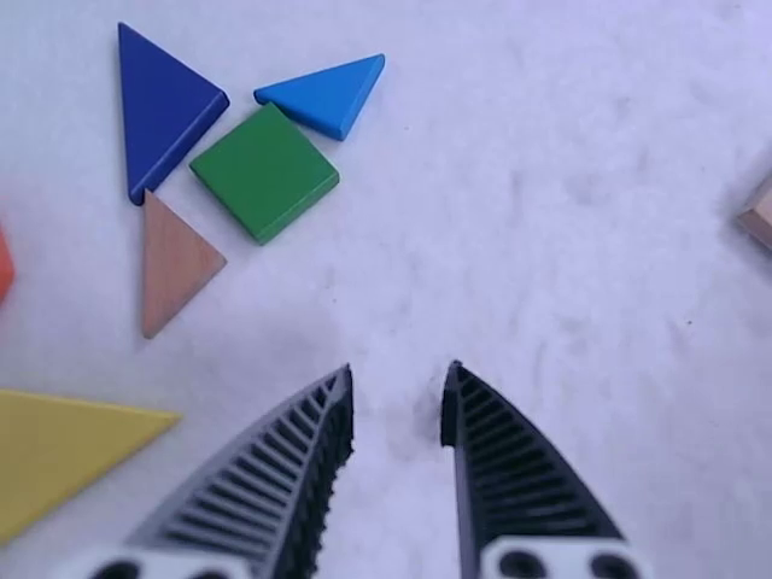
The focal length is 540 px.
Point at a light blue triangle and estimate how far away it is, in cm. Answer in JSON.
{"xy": [323, 95], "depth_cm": 19.1}
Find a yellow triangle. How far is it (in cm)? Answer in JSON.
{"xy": [60, 448], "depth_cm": 16.4}
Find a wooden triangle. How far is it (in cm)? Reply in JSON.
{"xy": [175, 258], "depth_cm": 17.8}
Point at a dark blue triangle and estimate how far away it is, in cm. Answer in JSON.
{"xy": [163, 101], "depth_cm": 18.9}
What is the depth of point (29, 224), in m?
0.186
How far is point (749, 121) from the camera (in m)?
0.197
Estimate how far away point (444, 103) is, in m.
0.198
